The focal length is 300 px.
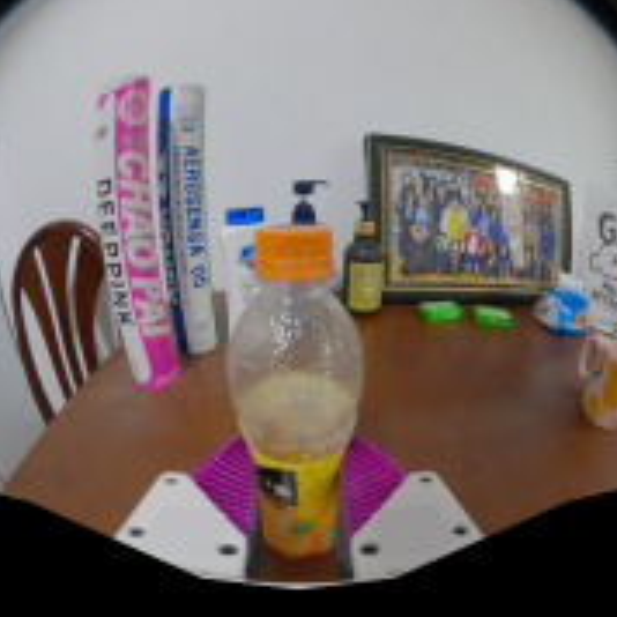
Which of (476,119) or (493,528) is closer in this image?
(493,528)

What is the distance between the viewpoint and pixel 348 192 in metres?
0.625

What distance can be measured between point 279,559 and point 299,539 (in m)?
0.065

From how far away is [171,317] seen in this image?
1.355ft

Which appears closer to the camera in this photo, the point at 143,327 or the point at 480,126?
the point at 143,327

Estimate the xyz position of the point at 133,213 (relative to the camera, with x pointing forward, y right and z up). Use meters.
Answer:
(0.275, -0.188, 0.104)

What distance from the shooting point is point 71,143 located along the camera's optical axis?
514 mm

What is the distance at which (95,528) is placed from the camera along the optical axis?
152mm

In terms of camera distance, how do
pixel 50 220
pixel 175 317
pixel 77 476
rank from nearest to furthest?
pixel 77 476, pixel 175 317, pixel 50 220

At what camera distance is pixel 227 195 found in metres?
0.612

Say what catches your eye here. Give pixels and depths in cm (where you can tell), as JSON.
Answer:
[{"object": "orange cap", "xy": [296, 254]}, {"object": "brown wooden table", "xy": [466, 396], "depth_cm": 33.7}, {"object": "pink yellow mug", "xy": [615, 383]}, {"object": "dark pump bottle", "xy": [365, 265], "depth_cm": 51.7}]

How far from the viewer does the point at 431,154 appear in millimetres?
551

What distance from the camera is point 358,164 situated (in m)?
0.601

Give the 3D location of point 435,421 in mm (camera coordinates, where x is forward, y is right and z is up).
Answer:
(303, 143, -126)

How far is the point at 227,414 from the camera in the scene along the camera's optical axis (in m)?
0.318

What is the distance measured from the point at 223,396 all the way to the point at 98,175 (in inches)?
11.79

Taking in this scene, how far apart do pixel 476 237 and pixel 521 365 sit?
1.087 feet

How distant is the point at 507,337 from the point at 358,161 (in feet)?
1.553
